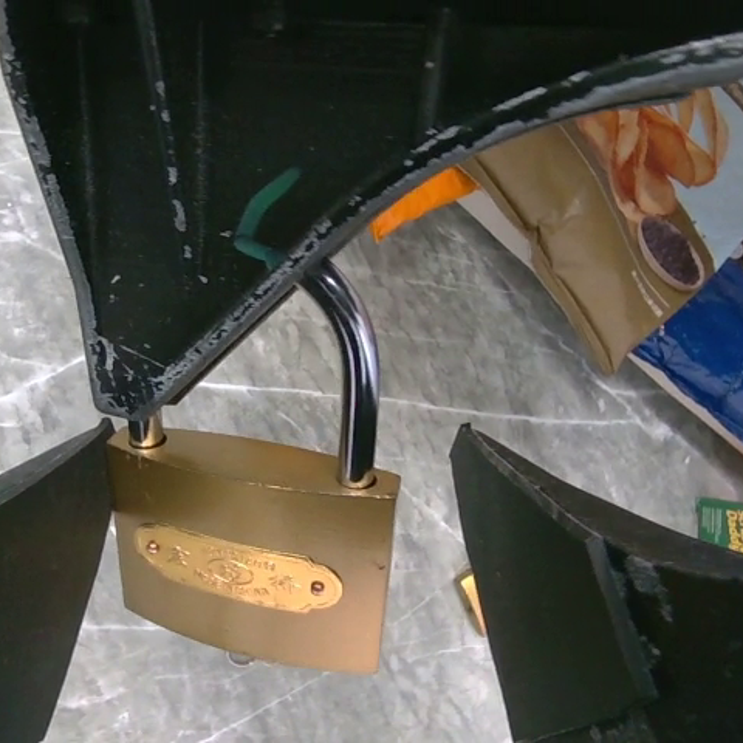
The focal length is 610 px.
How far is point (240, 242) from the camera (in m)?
0.100
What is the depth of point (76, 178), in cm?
10.2
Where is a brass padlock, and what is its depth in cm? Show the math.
Pixel: (256, 542)
Endpoints: (111, 441), (395, 473)
Size in the image = √((395 − 111)² + (473 − 441)²) = 286 px
Actual size ≈ 6.3 cm
Distance from the camera = focal length × actual size / size in the image = 610 × 6.3 / 286 = 13.4 cm
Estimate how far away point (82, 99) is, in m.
0.096
